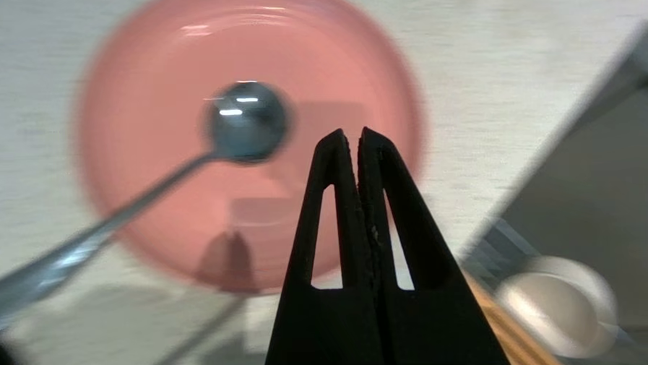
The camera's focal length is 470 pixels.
Checking: how far is the surface at <446, 37> from my camera right now, in cm? No need to be exact.

roughly 32 cm

Checking: how far is the surface at <234, 262> from my camera right now, in cm? No need to be exact.

roughly 25 cm

Checking: how far is the surface at <158, 50> from my camera right now, in cm? No need to be exact.

roughly 29 cm

